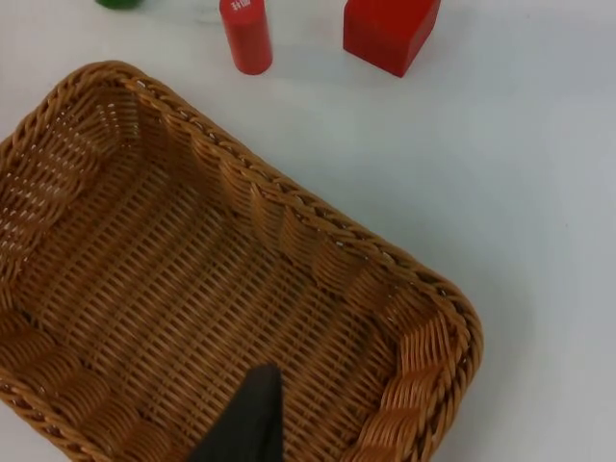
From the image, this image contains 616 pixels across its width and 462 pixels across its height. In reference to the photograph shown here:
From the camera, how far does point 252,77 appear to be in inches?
16.85

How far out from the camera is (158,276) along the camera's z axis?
37.6 cm

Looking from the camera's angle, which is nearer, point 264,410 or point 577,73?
point 264,410

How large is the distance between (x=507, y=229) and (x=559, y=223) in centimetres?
3.3

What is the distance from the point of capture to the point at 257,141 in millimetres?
413

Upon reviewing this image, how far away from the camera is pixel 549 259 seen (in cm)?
37.8

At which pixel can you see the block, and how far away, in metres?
[389,30], 0.382 metres

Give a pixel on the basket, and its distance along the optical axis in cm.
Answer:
(222, 288), 37.4 cm

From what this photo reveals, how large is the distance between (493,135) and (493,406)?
0.181m

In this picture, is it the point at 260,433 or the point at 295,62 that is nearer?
the point at 260,433

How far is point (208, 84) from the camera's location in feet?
1.405

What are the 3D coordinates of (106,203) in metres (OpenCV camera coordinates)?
(-0.133, -0.029, 0.391)

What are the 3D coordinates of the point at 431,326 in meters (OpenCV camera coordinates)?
(0.070, 0.044, 0.328)

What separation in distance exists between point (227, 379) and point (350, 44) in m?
0.246

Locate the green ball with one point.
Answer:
(117, 3)

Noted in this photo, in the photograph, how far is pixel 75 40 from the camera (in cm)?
44.4

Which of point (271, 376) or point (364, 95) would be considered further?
point (364, 95)

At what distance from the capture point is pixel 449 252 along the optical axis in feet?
1.256

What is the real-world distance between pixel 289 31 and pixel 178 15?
85mm

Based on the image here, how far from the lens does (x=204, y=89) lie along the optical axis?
427 millimetres

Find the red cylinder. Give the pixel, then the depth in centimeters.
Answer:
(246, 35), 38.4 centimeters
